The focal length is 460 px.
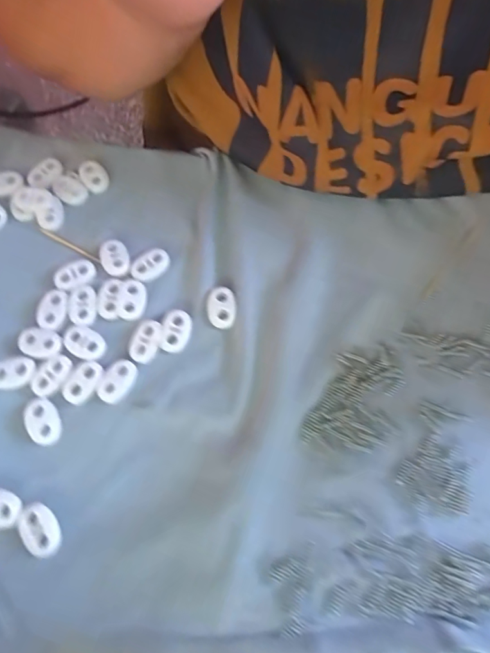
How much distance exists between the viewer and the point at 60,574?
0.657ft

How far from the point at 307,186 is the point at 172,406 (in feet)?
0.450

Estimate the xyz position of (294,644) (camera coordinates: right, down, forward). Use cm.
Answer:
(2.0, 12.8, 19.4)

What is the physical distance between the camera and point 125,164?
0.272 meters

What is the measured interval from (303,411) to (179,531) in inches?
3.04

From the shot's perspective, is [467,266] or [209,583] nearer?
[209,583]

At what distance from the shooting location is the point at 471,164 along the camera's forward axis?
0.252 m

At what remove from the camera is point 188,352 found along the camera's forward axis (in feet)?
0.768

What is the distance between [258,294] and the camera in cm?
24.0

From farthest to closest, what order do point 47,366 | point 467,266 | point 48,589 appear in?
point 467,266, point 47,366, point 48,589

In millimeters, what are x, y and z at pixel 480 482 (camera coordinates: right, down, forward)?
(107, 71, 218)

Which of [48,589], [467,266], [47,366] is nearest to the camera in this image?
[48,589]

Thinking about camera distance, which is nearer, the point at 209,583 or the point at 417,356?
the point at 209,583

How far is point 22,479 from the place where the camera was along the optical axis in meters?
0.212

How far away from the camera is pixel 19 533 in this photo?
204 millimetres

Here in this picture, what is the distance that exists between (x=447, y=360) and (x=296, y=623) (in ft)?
0.457

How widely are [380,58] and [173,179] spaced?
0.128m

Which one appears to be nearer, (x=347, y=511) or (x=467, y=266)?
(x=347, y=511)

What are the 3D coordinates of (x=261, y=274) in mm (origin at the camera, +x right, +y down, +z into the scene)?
(9, -29, 245)

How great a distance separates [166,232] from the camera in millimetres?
256

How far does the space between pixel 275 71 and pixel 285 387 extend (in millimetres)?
146

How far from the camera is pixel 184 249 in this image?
252 millimetres
